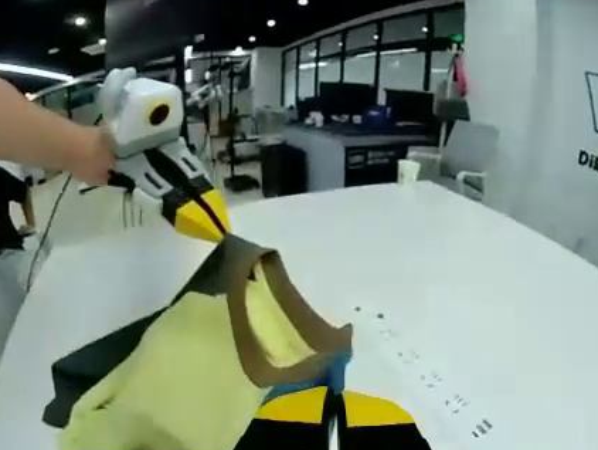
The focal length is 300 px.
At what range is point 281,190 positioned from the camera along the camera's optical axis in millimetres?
2917

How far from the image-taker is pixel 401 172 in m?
0.899

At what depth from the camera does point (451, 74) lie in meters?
2.065

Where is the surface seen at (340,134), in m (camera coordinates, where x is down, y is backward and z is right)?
(-0.698, -2.216, 0.308)

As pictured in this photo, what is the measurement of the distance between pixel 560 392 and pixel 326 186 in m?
2.377

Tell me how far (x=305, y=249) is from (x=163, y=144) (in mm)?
338

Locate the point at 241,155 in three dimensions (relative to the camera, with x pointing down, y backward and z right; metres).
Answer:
(-1.082, -4.536, -0.896)

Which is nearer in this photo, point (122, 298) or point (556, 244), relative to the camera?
point (122, 298)

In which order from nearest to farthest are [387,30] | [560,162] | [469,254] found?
[469,254]
[560,162]
[387,30]

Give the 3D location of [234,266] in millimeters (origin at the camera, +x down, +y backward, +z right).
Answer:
(33, -239, -52)

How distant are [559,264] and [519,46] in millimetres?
2090

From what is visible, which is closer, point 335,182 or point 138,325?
point 138,325

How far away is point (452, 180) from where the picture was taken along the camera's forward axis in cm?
211.5

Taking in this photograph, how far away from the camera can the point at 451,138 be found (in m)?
2.118

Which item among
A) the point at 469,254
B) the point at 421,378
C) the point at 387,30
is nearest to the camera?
the point at 421,378

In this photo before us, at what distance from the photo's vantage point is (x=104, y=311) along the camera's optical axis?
0.390 m

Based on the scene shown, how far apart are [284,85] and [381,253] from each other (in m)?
6.686

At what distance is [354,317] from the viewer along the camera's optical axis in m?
0.381

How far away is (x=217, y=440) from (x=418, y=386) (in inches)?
8.35

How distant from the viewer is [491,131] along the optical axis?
1781 millimetres

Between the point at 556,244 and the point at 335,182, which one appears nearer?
the point at 556,244

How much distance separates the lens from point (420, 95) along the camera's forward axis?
2.896m

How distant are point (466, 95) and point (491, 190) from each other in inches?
32.87
